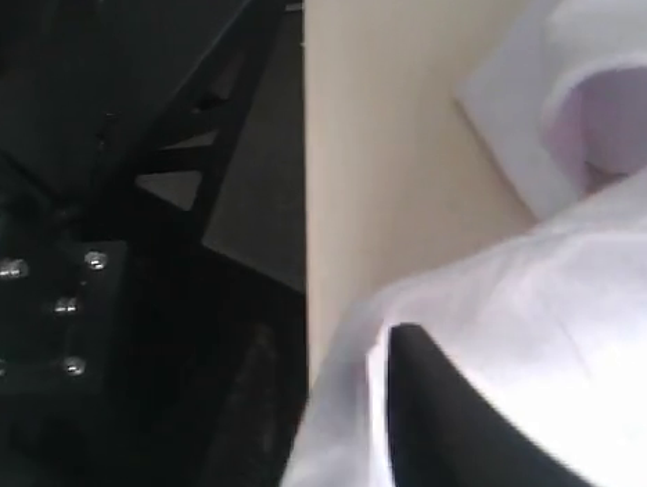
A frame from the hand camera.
sensor-to-point (238, 461) distance (mm) = 88
farther item, point (263, 461) vs point (146, 129) = point (146, 129)
point (25, 193)-point (510, 194) closer to camera = point (510, 194)
nearer the camera, point (103, 317) or point (222, 251) = point (103, 317)
straight-line distance point (146, 129) to point (222, 251) (mm) = 109
